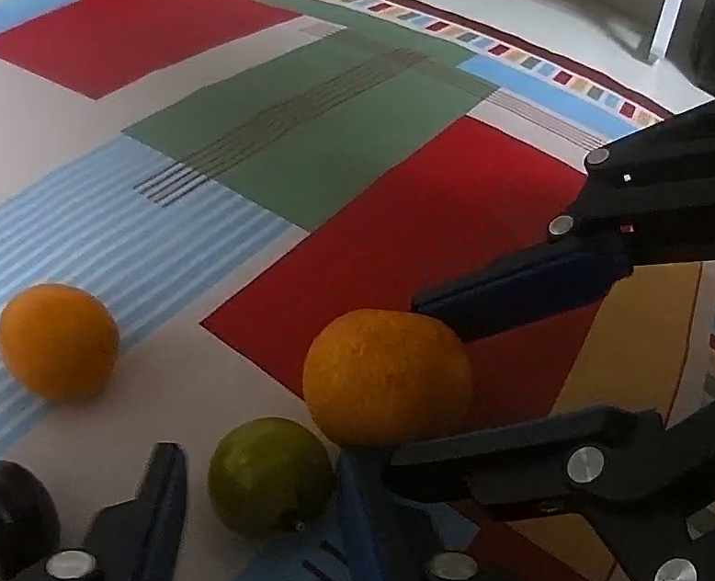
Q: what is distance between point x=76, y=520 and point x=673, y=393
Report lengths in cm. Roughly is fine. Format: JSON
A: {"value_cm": 19}
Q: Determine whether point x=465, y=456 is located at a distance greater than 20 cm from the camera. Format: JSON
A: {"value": false}
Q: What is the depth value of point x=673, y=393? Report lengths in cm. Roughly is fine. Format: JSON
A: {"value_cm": 17}
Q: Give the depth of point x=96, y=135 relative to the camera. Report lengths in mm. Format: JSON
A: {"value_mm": 229}
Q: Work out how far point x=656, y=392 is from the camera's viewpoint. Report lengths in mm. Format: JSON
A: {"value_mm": 171}
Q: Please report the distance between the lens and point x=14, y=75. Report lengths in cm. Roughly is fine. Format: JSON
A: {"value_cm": 27}
